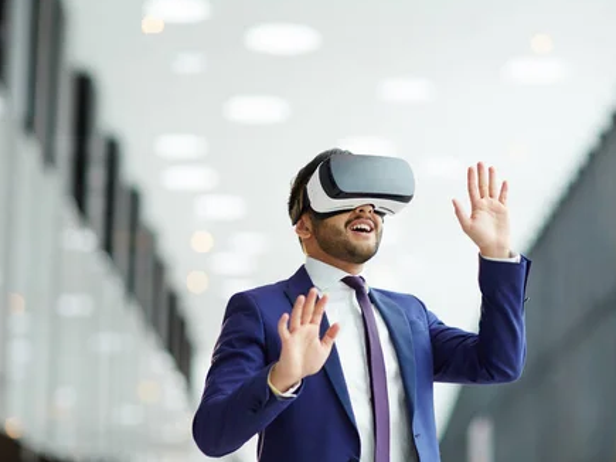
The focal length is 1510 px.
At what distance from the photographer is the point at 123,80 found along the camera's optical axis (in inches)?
486

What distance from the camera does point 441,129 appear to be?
41.9 feet

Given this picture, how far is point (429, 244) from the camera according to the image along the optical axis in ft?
47.5

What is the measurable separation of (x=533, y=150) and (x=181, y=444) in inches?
333

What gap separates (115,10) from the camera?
1087cm

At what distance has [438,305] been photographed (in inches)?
587

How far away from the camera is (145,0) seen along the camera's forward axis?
10600mm

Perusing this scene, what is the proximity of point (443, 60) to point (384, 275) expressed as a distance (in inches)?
189

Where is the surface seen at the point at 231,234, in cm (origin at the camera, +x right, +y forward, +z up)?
(-83, 1645, -4)

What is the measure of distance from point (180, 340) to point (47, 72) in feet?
29.2

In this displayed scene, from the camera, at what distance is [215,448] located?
248cm

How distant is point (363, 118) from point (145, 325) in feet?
23.1

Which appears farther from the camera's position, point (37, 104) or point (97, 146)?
point (97, 146)

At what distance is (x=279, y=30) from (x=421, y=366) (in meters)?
8.55

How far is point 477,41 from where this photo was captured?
37.0 ft

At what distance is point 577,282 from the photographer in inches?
586

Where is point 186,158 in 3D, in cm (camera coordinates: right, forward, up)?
(-114, 1409, 68)

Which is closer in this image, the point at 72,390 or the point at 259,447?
the point at 259,447

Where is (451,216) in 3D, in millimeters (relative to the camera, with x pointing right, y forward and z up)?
(1223, 12903, 127)

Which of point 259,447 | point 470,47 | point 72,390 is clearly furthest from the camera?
point 72,390

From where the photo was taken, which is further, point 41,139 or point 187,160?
point 187,160

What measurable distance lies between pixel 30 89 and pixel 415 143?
3.55 m

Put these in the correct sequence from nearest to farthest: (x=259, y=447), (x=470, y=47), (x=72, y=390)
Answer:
(x=259, y=447)
(x=470, y=47)
(x=72, y=390)
